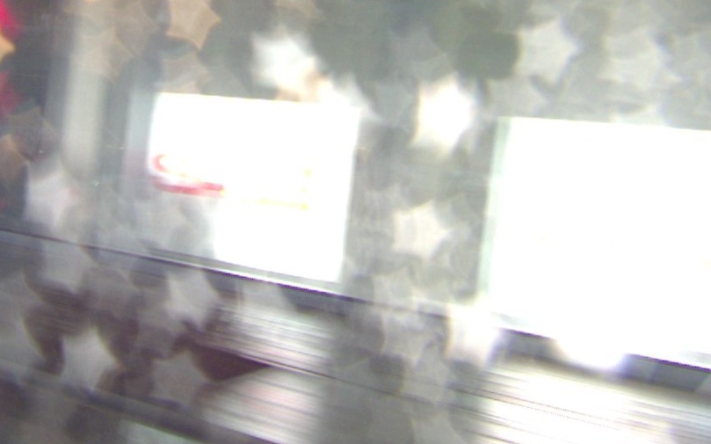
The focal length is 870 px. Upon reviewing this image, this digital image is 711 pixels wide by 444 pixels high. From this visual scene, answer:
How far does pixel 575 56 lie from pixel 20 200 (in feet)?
39.2

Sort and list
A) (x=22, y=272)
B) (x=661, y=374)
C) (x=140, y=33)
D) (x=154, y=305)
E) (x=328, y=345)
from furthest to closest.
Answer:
(x=140, y=33) > (x=22, y=272) > (x=661, y=374) > (x=328, y=345) > (x=154, y=305)

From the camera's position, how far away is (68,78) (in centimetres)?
1189

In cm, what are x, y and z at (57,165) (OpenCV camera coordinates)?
(-426, -76, 1192)

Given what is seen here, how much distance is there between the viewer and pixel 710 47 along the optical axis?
981cm

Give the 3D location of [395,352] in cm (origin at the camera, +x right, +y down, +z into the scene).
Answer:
(33, 119, 852)

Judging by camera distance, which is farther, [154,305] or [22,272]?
[22,272]

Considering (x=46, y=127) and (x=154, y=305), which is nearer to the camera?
(x=154, y=305)

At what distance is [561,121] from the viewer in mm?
10300

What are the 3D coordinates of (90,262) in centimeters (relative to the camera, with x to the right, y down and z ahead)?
(-356, 54, 1126)

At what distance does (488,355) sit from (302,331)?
6.02 feet

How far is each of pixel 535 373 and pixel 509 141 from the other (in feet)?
7.79

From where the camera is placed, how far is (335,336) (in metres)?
8.78

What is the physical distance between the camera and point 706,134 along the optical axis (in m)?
8.74

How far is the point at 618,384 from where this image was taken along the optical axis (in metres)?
8.78

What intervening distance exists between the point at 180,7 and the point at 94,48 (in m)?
5.88

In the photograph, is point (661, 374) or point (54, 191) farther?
point (54, 191)

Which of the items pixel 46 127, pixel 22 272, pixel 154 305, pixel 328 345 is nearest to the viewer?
pixel 154 305

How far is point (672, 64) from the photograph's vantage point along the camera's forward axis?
999 centimetres

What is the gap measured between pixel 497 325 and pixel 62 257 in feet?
19.0

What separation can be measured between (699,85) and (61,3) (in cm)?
809

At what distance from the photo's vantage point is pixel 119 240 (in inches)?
503

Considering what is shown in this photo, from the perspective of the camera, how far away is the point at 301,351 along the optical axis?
313 inches
